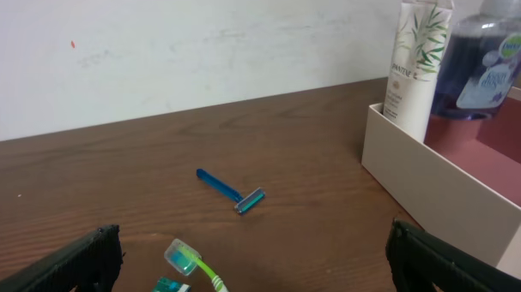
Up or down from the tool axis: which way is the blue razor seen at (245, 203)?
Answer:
down
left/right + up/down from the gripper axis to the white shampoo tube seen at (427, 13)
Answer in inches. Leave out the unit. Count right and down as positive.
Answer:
[6.5, -2.5]
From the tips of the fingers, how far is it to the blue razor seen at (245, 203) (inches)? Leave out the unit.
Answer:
9.7
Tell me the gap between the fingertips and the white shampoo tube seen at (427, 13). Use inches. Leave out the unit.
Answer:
10.9
